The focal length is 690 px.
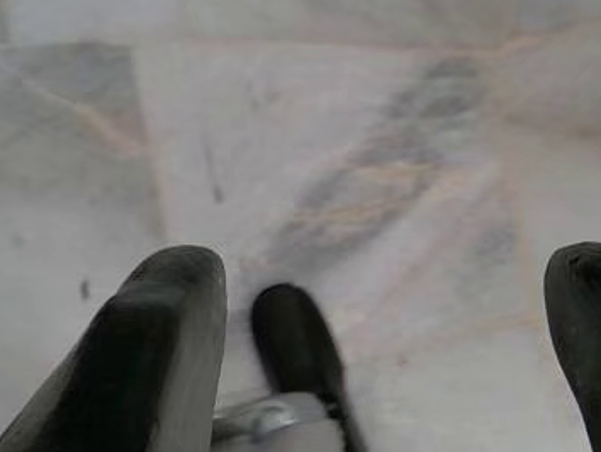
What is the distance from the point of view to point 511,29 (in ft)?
2.118

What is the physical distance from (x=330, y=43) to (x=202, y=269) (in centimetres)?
60.3

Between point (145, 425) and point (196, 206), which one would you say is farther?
point (196, 206)

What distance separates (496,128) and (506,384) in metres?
0.236

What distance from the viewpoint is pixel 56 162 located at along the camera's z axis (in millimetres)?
686

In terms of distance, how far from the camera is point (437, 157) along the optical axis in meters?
0.645

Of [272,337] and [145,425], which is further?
[272,337]

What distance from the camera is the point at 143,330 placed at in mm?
69

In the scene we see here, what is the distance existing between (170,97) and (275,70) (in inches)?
4.24

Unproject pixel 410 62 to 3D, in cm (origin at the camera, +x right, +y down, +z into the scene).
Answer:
(10.4, -15.5, 65.4)

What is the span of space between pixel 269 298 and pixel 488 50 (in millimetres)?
312

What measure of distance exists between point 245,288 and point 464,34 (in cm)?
31.9

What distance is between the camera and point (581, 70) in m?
0.636

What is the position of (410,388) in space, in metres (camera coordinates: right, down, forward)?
(0.101, 0.150, 0.634)

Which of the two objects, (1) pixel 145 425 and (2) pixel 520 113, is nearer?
(1) pixel 145 425

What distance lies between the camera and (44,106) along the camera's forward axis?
69.1cm

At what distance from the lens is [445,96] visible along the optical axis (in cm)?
64.8

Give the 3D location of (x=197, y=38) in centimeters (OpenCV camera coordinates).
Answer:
(-10.2, -18.5, 67.7)

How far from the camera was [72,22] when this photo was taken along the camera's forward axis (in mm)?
693

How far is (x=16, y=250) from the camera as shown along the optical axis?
687 mm

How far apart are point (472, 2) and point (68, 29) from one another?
0.402 meters
